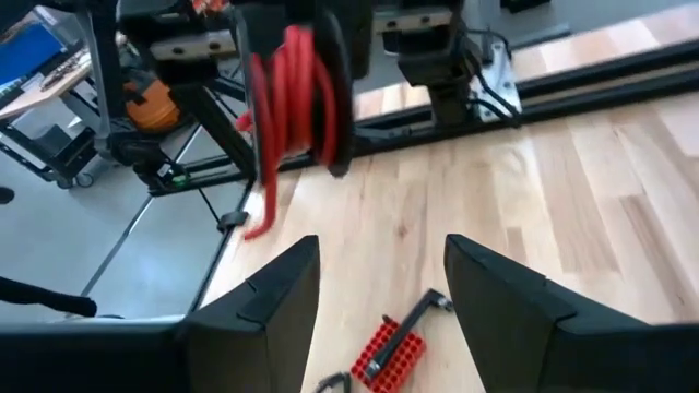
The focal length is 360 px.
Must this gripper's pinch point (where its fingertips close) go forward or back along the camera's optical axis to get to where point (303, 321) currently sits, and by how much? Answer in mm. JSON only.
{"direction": "back", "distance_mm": 26}

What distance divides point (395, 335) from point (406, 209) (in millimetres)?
173

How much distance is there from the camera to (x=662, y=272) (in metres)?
0.299

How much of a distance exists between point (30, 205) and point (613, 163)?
14.697 feet

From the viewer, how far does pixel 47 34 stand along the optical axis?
2.756 m

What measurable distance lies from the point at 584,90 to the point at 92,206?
3335 mm

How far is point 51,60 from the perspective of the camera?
278.2cm

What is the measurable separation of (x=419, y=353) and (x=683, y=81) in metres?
0.424

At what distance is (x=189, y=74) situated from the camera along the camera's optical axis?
22.0cm

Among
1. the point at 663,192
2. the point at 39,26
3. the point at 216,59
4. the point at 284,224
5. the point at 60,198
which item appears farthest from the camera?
the point at 60,198

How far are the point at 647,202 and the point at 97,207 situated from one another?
3305 mm

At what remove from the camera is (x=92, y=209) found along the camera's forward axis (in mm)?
2772

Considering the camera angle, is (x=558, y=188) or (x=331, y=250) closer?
(x=558, y=188)

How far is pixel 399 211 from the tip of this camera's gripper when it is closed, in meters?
0.359

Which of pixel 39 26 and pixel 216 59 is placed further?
pixel 39 26

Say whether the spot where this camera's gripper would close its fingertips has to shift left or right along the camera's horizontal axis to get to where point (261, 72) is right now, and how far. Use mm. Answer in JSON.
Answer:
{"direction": "left", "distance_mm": 40}

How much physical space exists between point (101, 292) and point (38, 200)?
2.159 meters

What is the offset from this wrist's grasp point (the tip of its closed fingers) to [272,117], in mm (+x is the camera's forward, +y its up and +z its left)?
(7, 44, 36)

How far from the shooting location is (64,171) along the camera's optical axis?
299.5 centimetres

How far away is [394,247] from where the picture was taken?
1.410 feet

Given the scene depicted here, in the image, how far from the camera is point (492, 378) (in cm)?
7.9

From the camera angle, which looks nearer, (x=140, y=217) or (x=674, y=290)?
(x=674, y=290)

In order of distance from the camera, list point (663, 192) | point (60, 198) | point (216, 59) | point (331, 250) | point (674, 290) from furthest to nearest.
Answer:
1. point (60, 198)
2. point (331, 250)
3. point (663, 192)
4. point (674, 290)
5. point (216, 59)

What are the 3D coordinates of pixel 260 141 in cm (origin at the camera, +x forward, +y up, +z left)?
(11.6, 1.7, 2.9)

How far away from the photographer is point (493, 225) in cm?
39.4

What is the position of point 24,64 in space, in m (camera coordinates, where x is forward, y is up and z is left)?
(2.668, 0.978, 2.464)

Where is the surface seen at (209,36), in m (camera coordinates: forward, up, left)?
(0.194, 0.087, 0.077)
